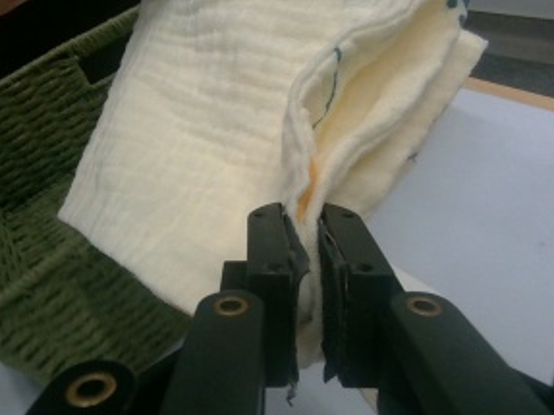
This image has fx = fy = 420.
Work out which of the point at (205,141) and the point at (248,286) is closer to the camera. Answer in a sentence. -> In the comparison between the point at (205,141) and the point at (248,286), the closer to the camera is the point at (248,286).
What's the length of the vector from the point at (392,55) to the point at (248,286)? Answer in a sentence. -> The actual distance between the point at (392,55) and the point at (248,286) is close to 95 mm.
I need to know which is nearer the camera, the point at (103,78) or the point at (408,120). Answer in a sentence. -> Between the point at (103,78) and the point at (408,120), the one closer to the camera is the point at (408,120).
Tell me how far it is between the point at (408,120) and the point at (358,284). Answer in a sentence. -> The segment joining the point at (408,120) and the point at (358,284) has a length of 75 mm.
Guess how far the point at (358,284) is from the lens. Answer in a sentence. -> The z-distance from the camera to the point at (358,284) is 76 mm.
